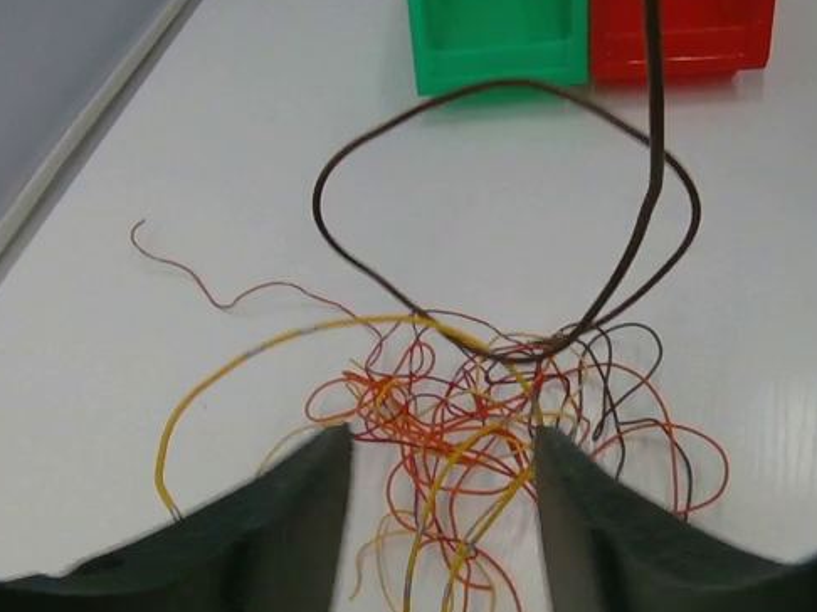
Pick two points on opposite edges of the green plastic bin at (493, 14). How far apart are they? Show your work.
Physical size ~ 12.1 cm
Edges: (411, 23), (587, 23)
Apparent size = 587 - 411 = 176 px
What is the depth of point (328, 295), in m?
0.42
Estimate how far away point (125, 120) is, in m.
0.53
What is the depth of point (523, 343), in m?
0.39
